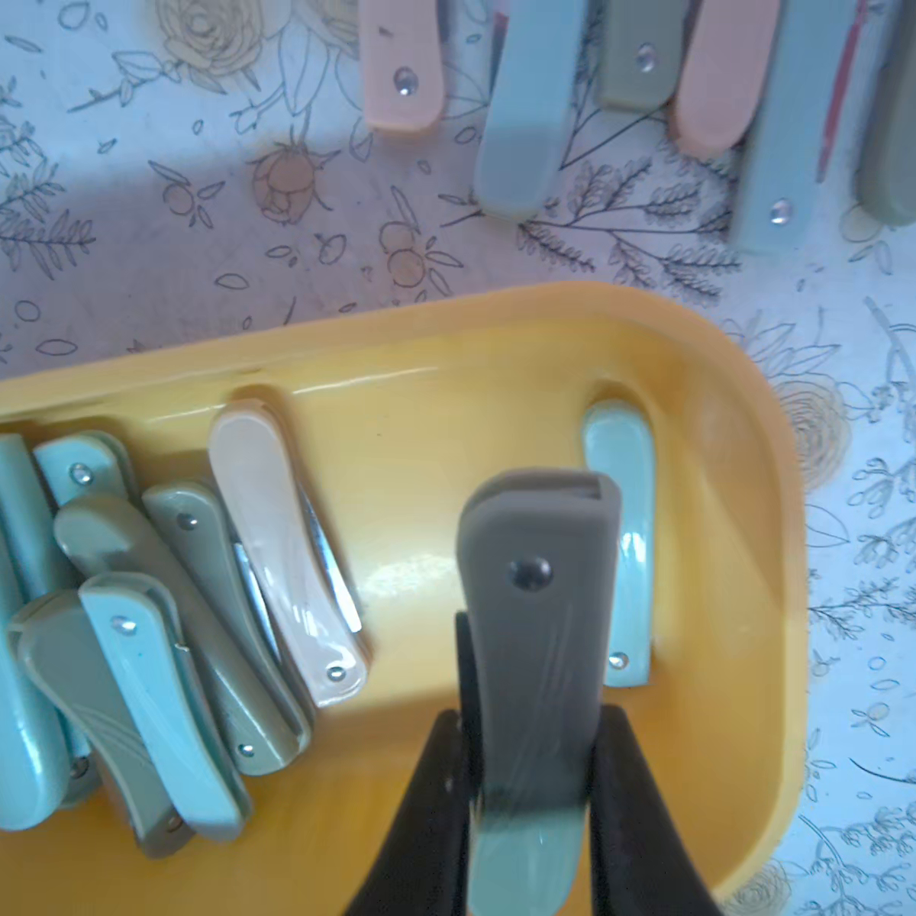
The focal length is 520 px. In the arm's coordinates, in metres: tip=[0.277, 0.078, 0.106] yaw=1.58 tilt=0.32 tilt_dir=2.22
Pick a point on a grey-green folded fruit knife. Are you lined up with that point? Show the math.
Grey-green folded fruit knife: pixel (537, 634)
Where the gripper would land: (531, 749)
Error right in the image ≈ -0.002 m
Error up in the image ≈ 0.029 m
Image right, in the arm's axes = (cos(yaw), sin(yaw)) = (cos(1.58), sin(1.58)) = (-0.009, 1.000)
Image up, in the arm's axes = (-sin(yaw), cos(yaw)) = (-1.000, -0.009)
Move = error right · image right + error up · image up = -0.002 · (-0.009, 1.000) + 0.029 · (-1.000, -0.009) = (-0.029, -0.002) m
Target = tip + move = (0.277, 0.078) + (-0.029, -0.002) = (0.248, 0.076) m
Length of the move = √((-0.029)² + (-0.002)²) = 0.029 m
Lined up (within 0.02 m)? 0.029 ≥ 0.02, so no
